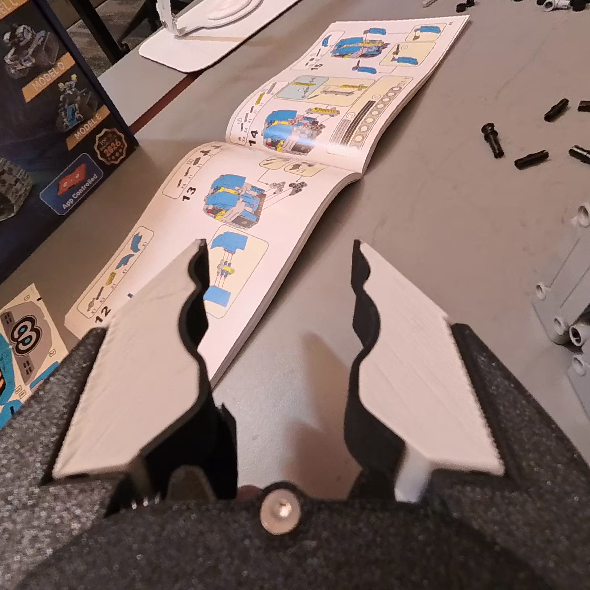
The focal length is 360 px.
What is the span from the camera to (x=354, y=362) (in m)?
0.175

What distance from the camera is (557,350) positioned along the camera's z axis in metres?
0.155

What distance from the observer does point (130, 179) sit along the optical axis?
1.003ft

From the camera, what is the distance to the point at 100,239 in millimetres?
275

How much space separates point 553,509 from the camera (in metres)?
0.059

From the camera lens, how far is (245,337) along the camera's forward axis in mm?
195

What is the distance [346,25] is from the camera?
33.5 centimetres

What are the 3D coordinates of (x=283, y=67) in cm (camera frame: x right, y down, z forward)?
(-1.2, -22.0, 33.3)

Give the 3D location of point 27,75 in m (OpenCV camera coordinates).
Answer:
(-0.187, -0.154, 0.237)

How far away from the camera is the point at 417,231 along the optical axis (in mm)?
202

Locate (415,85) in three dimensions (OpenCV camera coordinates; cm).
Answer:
(8.4, -15.1, 25.1)

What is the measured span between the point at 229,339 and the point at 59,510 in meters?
0.138

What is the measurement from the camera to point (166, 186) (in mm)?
258
